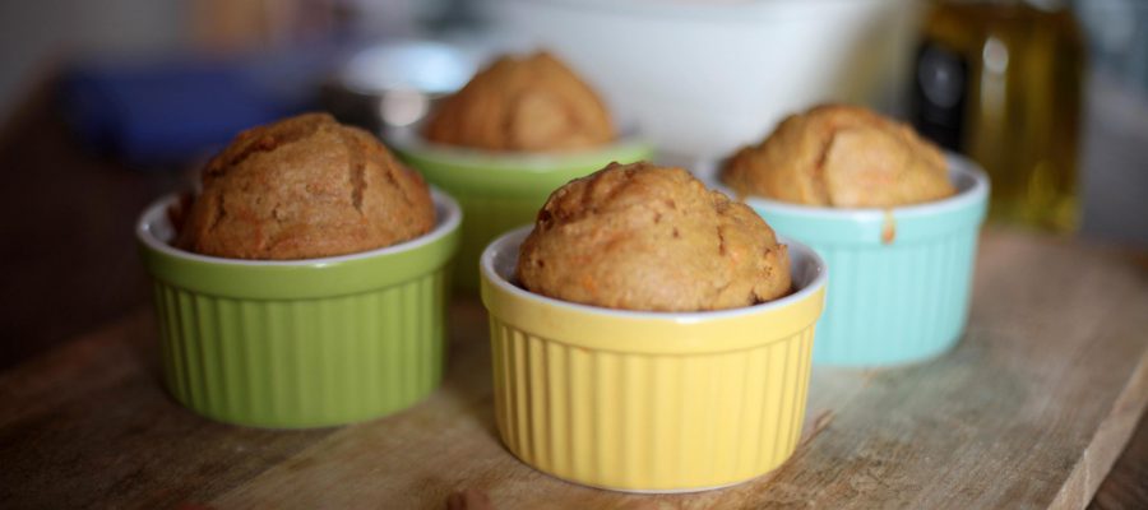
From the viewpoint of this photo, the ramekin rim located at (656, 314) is 40.8 centimetres away.
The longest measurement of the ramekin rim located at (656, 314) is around 9.1 centimetres.
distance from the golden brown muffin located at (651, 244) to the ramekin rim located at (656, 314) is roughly 2.0 centimetres
